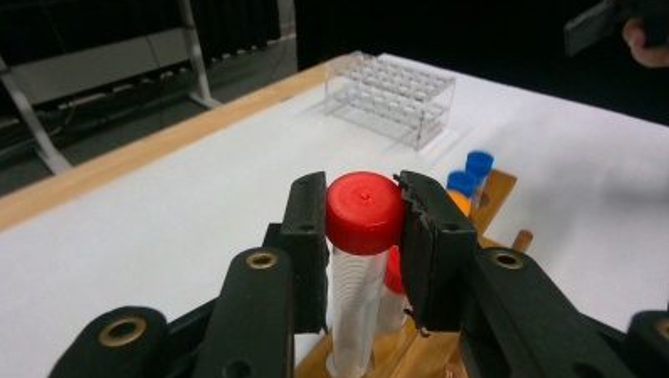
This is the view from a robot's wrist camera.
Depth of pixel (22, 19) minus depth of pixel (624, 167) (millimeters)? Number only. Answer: 999
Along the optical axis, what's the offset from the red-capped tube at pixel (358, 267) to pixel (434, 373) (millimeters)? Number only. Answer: 135
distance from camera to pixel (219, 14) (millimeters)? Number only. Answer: 2314
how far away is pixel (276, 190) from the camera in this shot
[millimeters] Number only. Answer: 401
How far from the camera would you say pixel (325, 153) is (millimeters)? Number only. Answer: 458
